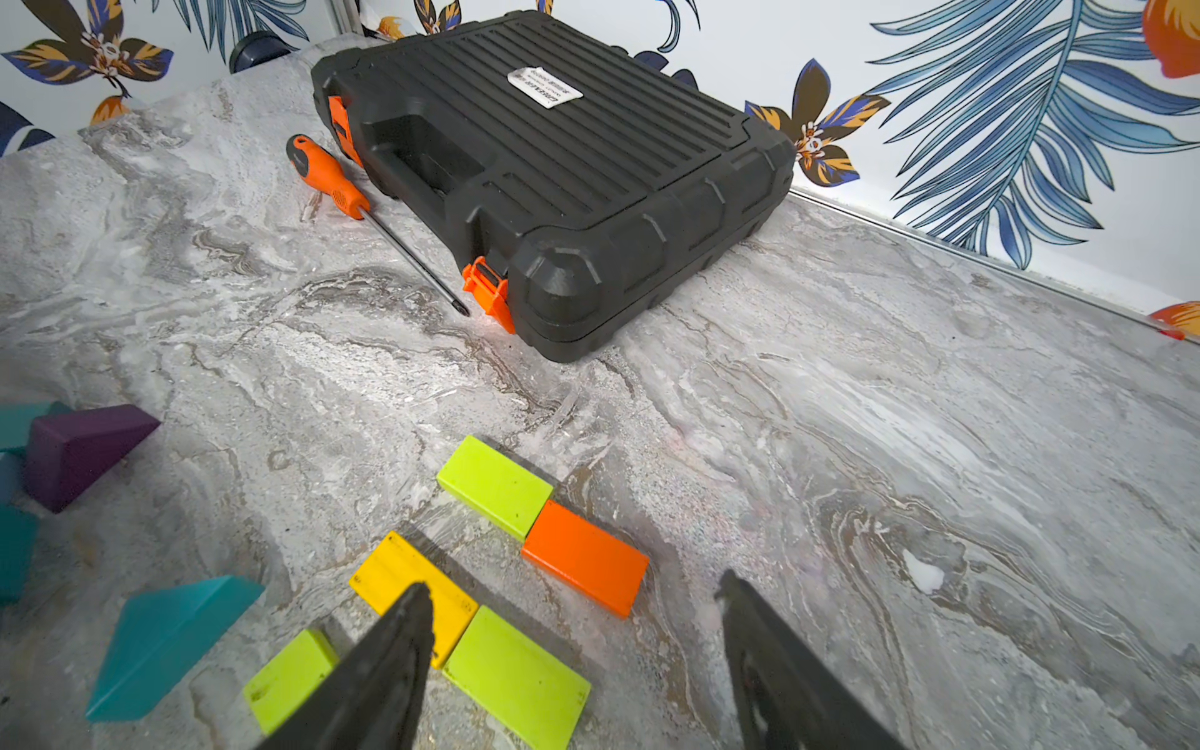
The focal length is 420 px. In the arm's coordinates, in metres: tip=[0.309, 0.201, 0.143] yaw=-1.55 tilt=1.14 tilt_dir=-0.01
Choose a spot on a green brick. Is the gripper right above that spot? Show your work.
Green brick: at (517, 675)
Going straight down, the gripper lands at: (563, 666)
Gap right in the image ≈ -0.020 m
Gap up in the image ≈ -0.004 m
Image right, in the arm's axes = (cos(yaw), sin(yaw)) = (cos(-1.55), sin(-1.55)) = (0.021, -1.000)
Image up, in the arm's axes = (-sin(yaw), cos(yaw)) = (1.000, 0.021)
Move = gap right × image right + gap up × image up = -0.020 × (0.021, -1.000) + (-0.004) × (1.000, 0.021) = (-0.004, 0.020) m
New position = tip + move = (0.309, 0.201) + (-0.004, 0.020) = (0.305, 0.221) m
Length of the move = √((-0.004)² + 0.020²) = 0.02040 m
Lined up (within 0.02 m)? 0.02040 ≥ 0.02, so no
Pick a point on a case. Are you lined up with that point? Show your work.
Case: at (552, 170)
Going straight down, the gripper lands at: (563, 666)
Gap right in the image ≈ -0.022 m
Gap up in the image ≈ 0.275 m
Image right, in the arm's axes = (cos(yaw), sin(yaw)) = (cos(-1.55), sin(-1.55)) = (0.021, -1.000)
Image up, in the arm's axes = (-sin(yaw), cos(yaw)) = (1.000, 0.021)
Move = gap right × image right + gap up × image up = -0.022 × (0.021, -1.000) + 0.275 × (1.000, 0.021) = (0.275, 0.028) m
New position = tip + move = (0.309, 0.201) + (0.275, 0.028) = (0.584, 0.229) m
Length of the move = √(0.275² + 0.028²) = 0.276 m
Lined up (within 0.02 m)? 0.276 ≥ 0.02, so no
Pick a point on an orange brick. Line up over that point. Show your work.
Orange brick: at (584, 564)
Going straight down, the gripper lands at: (563, 666)
Gap right in the image ≈ 0.009 m
Gap up in the image ≈ 0.040 m
Image right, in the arm's axes = (cos(yaw), sin(yaw)) = (cos(-1.55), sin(-1.55)) = (0.021, -1.000)
Image up, in the arm's axes = (-sin(yaw), cos(yaw)) = (1.000, 0.021)
Move = gap right × image right + gap up × image up = 0.009 × (0.021, -1.000) + 0.040 × (1.000, 0.021) = (0.040, -0.008) m
New position = tip + move = (0.309, 0.201) + (0.040, -0.008) = (0.349, 0.193) m
Length of the move = √(0.040² + (-0.008)²) = 0.041 m
Already lined up (within 0.02 m)? 0.041 ≥ 0.02, so no
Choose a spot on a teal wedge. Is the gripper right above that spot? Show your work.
Teal wedge: at (168, 642)
Going straight down, the gripper lands at: (563, 666)
Gap right in the image ≈ -0.167 m
Gap up in the image ≈ 0.002 m
Image right, in the arm's axes = (cos(yaw), sin(yaw)) = (cos(-1.55), sin(-1.55)) = (0.021, -1.000)
Image up, in the arm's axes = (-sin(yaw), cos(yaw)) = (1.000, 0.021)
Move = gap right × image right + gap up × image up = -0.167 × (0.021, -1.000) + 0.002 × (1.000, 0.021) = (-0.002, 0.167) m
New position = tip + move = (0.309, 0.201) + (-0.002, 0.167) = (0.307, 0.368) m
Length of the move = √((-0.002)² + 0.167²) = 0.167 m
Lined up (within 0.02 m)? 0.167 ≥ 0.02, so no
